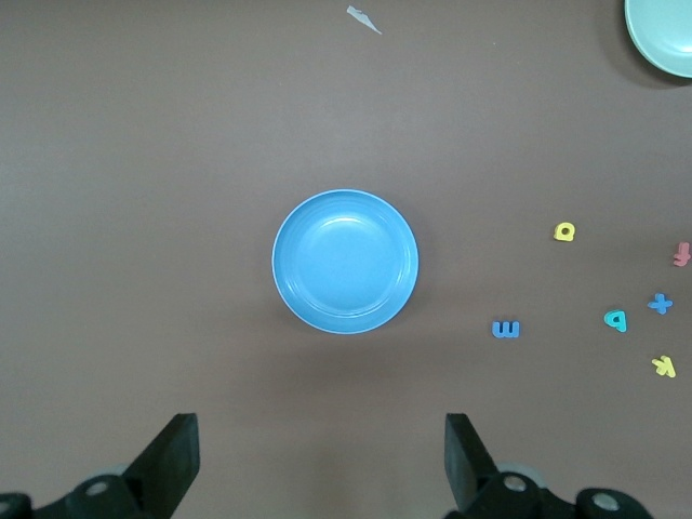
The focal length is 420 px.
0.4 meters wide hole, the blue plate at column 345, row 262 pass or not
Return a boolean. True
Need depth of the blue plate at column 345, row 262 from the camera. 0.585 meters.
